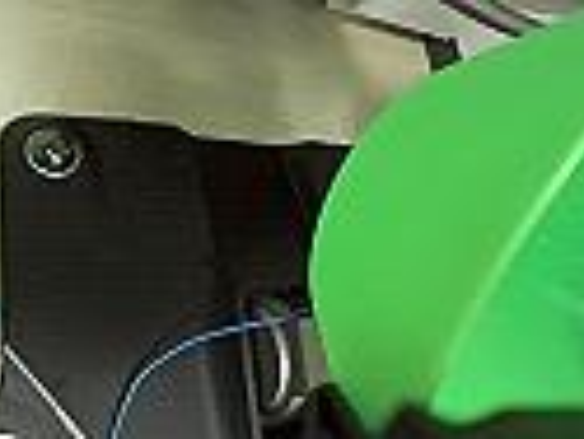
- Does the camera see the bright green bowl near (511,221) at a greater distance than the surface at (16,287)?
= no
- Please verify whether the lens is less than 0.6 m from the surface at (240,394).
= yes
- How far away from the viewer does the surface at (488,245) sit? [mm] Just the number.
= 99
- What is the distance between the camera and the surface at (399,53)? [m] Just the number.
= 1.383
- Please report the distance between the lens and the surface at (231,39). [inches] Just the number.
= 39.1
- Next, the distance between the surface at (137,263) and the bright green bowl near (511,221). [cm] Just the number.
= 41.2
